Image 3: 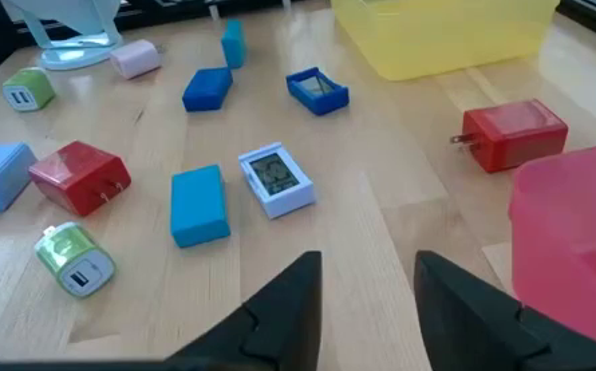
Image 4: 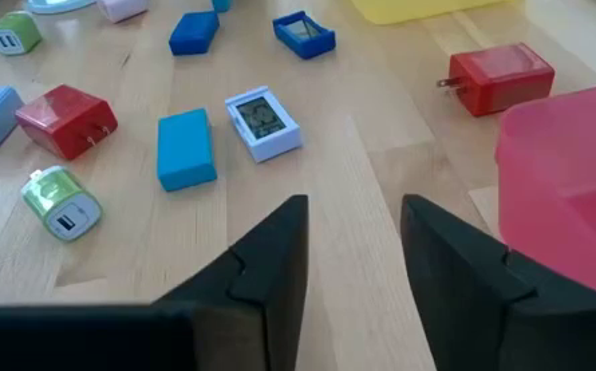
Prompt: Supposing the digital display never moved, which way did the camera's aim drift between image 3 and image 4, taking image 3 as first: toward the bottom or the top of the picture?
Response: The bottom

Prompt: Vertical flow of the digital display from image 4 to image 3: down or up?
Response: Down

